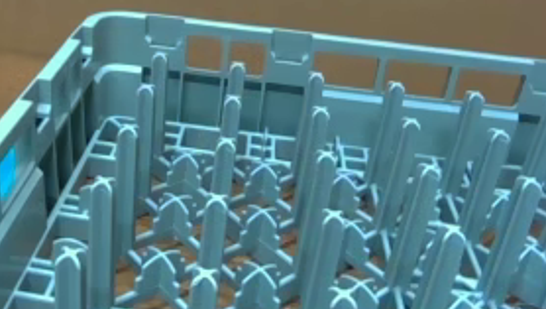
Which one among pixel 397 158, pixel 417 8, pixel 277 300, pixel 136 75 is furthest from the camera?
pixel 417 8

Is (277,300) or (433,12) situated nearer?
(277,300)

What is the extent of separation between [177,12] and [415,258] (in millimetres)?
340

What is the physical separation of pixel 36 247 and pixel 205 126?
172 mm

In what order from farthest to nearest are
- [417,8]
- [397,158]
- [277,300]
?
[417,8]
[397,158]
[277,300]

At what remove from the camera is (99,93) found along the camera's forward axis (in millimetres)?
462

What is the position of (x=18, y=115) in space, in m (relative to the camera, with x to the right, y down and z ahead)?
(-0.126, -0.019, 0.304)

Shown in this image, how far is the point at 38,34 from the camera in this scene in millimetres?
609

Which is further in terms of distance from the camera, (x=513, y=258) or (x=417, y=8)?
(x=417, y=8)

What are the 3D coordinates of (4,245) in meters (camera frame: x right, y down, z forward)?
(-0.131, 0.044, 0.301)

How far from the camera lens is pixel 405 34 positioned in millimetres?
587

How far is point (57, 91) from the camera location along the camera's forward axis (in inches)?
14.42

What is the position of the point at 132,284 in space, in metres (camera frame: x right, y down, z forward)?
(-0.080, 0.074, 0.362)

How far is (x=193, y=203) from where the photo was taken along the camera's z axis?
424 millimetres

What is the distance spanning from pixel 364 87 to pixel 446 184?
0.322 ft

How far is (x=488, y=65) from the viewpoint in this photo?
1.547ft

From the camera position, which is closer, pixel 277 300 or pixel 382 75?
pixel 277 300

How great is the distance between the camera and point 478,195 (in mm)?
410

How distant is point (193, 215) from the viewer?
0.41 meters

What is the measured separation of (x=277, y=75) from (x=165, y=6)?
0.17m

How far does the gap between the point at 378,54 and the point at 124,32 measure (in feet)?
0.61

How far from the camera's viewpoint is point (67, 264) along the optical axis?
0.810 feet

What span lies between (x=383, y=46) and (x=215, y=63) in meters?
0.13
